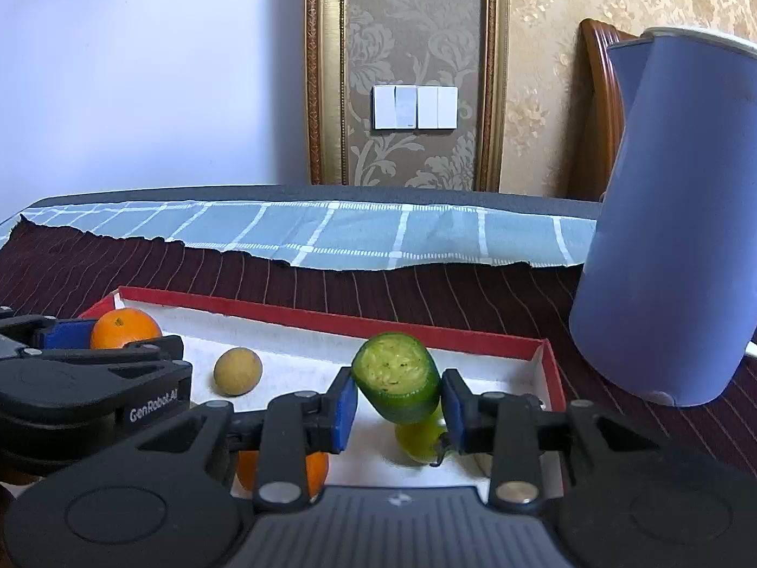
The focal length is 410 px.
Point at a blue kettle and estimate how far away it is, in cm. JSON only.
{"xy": [681, 278], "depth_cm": 19.2}
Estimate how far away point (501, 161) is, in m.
0.907
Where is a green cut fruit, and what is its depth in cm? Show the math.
Pixel: (395, 370)
Opposite edges: (369, 339), (429, 414)
Size in the image = √((429 - 369)² + (414 - 339)²) = 96 px
Real size ≈ 3.4 cm
Depth = focal length · real size / size in the image = 410 · 3.4 / 96 = 14.5 cm
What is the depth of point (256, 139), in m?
0.816
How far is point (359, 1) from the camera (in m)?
0.642
